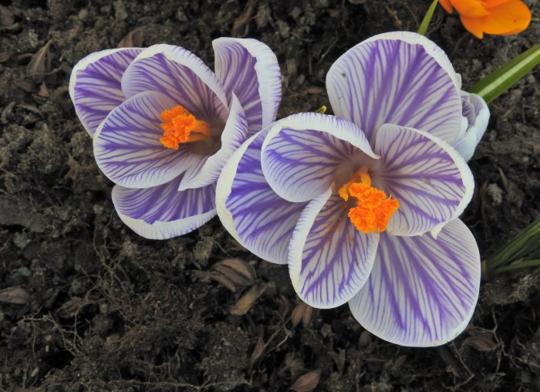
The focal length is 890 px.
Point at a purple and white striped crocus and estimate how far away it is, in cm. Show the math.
Position in the image: (366, 194)
Edges: (352, 49), (383, 338)
Span in pixels = √((383 − 352)² + (338 − 49)²) = 291 px
Physical span ≈ 6.9 cm
Distance from the camera = focal length × physical span ÷ span in pixels = 890 × 6.9 ÷ 291 = 21.1 cm
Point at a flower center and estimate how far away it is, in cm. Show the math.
Position in the image: (367, 204)
Edges: (351, 176), (384, 230)
Span in pixels = √((384 − 351)² + (230 − 176)²) = 63 px
Physical span ≈ 1.5 cm
Distance from the camera = focal length × physical span ÷ span in pixels = 890 × 1.5 ÷ 63 = 21.2 cm
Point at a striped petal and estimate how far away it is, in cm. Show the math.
Position in the image: (397, 86)
Edges: (328, 73), (459, 98)
Span in pixels = √((459 − 328)² + (98 − 73)²) = 133 px
Physical span ≈ 3.1 cm
Distance from the camera = focal length × physical span ÷ span in pixels = 890 × 3.1 ÷ 133 = 20.7 cm
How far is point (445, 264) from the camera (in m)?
0.216
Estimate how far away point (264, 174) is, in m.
0.202
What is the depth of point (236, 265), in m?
0.260
